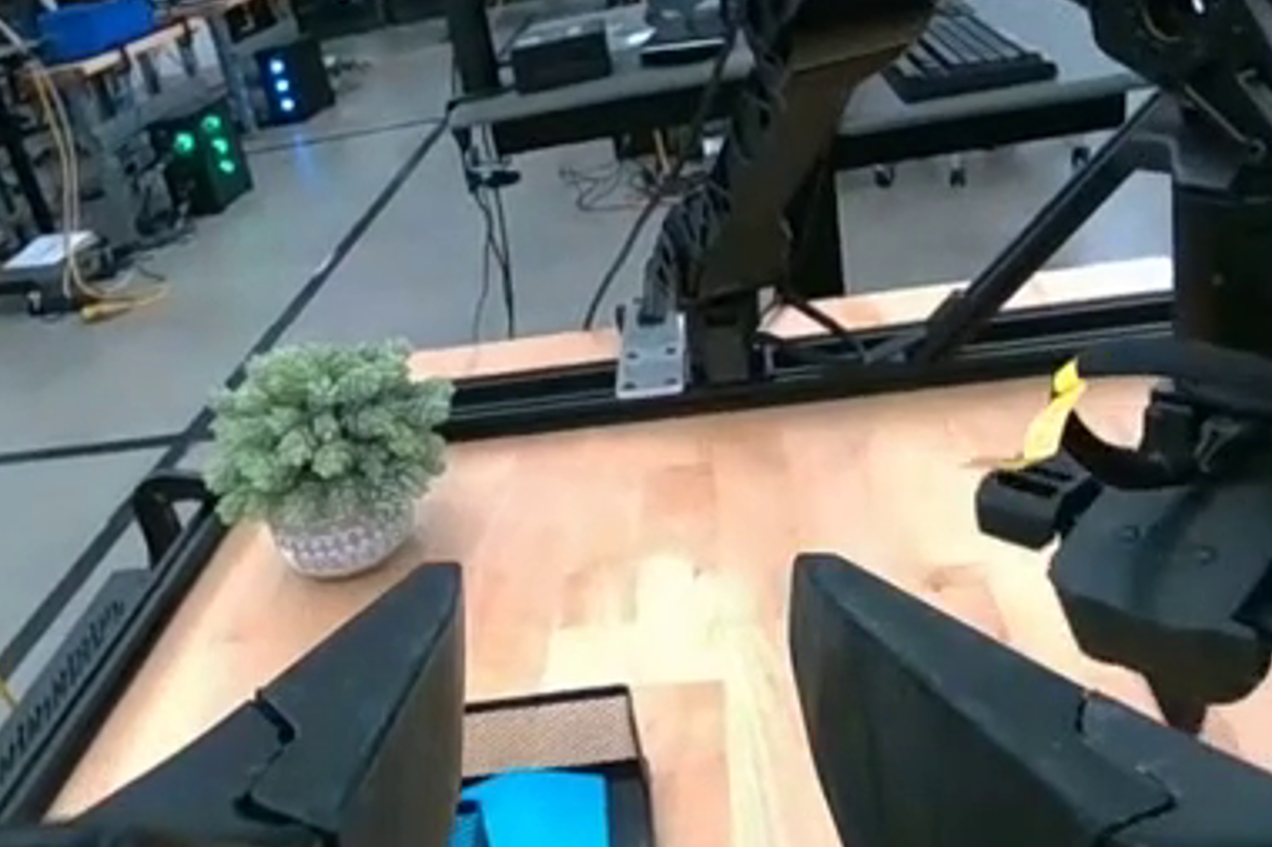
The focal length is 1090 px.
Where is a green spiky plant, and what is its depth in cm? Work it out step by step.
Position in the image: (326, 420)
Edge pixels: (215, 431), (436, 431)
Size in pixels = 436 - 215 = 221 px
Actual size ≈ 13.4 cm
Depth = focal length * actual size / size in pixels = 1090 * 13.4 / 221 = 66.1 cm
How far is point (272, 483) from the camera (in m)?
0.630
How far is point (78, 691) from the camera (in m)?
0.624
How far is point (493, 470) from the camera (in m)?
0.785
